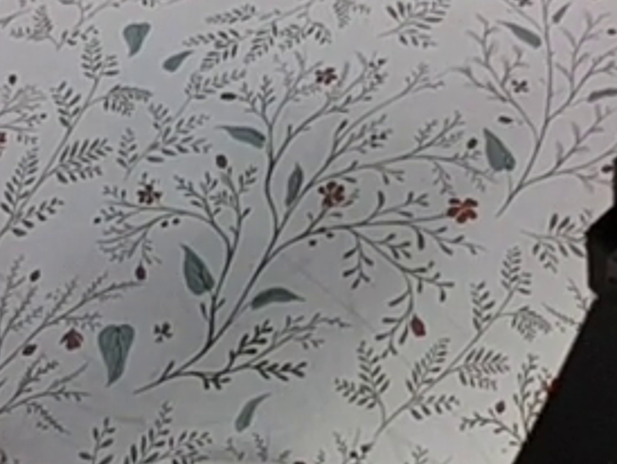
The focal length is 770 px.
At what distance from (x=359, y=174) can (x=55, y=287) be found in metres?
0.185

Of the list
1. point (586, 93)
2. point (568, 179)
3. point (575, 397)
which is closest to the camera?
point (575, 397)

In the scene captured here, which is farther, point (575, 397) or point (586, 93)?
point (586, 93)

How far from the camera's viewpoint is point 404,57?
19.59 inches

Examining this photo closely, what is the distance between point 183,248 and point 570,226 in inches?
8.81

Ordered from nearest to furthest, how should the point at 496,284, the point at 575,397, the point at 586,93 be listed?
1. the point at 575,397
2. the point at 496,284
3. the point at 586,93

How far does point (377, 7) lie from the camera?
0.522 metres

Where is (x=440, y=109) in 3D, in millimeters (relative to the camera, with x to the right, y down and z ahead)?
(82, -78, 475)

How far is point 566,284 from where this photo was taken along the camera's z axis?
16.30 inches

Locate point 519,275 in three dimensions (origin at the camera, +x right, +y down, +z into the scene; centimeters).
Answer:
(11.7, 2.4, 41.7)

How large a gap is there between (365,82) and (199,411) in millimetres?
235

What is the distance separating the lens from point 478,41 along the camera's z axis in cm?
50.7

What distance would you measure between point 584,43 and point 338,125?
194 millimetres

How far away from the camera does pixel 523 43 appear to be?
50.8 centimetres

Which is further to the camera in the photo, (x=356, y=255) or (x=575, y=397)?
(x=356, y=255)

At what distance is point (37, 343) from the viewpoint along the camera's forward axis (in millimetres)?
392

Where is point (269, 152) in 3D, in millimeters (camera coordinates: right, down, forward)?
(-23, -48, 456)

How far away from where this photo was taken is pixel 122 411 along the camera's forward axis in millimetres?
374

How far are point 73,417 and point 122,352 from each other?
4.3 cm

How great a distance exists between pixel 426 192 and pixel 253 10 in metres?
0.184

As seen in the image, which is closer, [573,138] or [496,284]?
[496,284]

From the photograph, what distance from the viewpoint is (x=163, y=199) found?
1.440ft

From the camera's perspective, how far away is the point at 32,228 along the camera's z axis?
42.8cm
